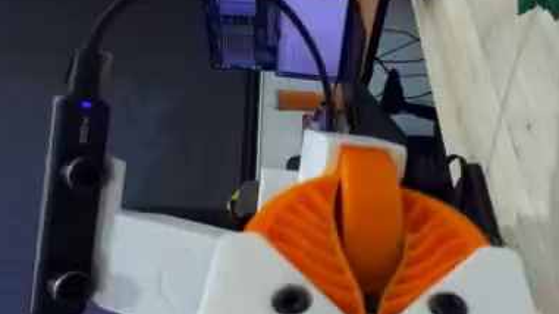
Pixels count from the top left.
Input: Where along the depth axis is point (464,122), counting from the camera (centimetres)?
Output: 52.3 centimetres
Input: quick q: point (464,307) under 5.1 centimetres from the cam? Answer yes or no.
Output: no
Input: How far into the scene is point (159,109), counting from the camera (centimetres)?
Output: 253.1 centimetres
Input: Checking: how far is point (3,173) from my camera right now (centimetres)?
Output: 224.2 centimetres
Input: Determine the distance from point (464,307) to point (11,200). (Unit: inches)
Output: 91.7 inches
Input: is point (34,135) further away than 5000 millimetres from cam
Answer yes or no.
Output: no
